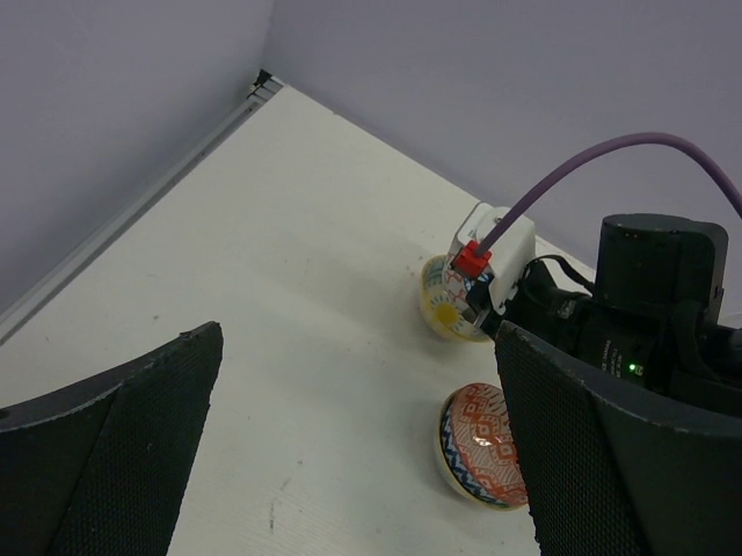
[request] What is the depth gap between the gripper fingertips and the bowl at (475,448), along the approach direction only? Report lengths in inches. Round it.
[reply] Around 3 in forward.
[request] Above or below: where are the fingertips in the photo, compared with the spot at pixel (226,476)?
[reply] In the photo, the fingertips are above the spot at pixel (226,476).
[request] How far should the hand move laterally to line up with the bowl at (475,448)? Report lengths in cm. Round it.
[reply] Approximately 10 cm to the right.
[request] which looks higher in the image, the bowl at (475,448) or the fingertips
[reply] In the image, the fingertips appear higher than the bowl at (475,448).
